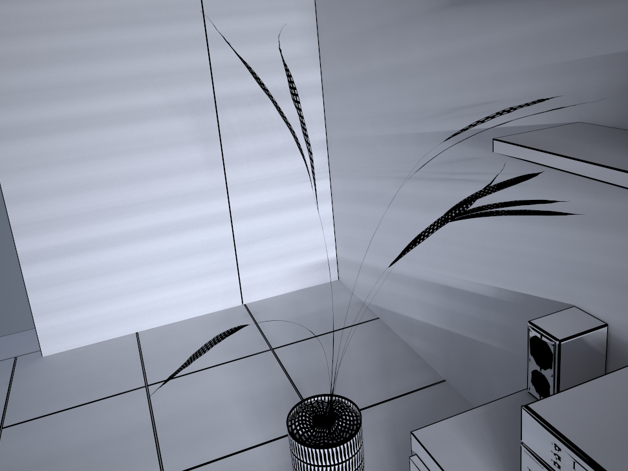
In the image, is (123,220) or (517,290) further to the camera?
(123,220)

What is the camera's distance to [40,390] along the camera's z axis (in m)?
2.73

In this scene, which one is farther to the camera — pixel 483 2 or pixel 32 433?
pixel 32 433

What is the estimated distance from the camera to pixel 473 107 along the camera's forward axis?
190 cm

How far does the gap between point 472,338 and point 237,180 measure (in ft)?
4.89

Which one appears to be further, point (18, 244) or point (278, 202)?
point (278, 202)

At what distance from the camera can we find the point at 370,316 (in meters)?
3.08

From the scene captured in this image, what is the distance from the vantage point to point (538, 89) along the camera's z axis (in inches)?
63.1

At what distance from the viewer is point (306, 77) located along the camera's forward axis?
3043mm

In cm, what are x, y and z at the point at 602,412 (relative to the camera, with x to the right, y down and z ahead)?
(59, 36, 121)

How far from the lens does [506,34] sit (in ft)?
5.47

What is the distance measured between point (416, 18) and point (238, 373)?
5.73 feet

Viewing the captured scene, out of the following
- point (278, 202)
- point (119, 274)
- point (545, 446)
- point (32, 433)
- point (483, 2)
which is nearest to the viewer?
point (545, 446)

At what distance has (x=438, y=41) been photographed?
199cm

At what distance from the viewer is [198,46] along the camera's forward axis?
2.79 metres

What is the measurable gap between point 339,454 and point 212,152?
1.81m

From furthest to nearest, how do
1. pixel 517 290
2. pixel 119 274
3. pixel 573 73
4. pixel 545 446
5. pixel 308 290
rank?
pixel 308 290 → pixel 119 274 → pixel 517 290 → pixel 573 73 → pixel 545 446

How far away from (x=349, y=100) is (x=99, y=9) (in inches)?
49.8

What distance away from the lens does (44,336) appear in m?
2.97

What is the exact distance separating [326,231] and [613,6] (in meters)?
2.23

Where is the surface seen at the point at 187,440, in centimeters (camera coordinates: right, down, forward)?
(-50, 80, 233)

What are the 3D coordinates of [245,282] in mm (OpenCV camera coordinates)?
(-392, 264, 3296)

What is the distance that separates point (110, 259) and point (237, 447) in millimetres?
1233
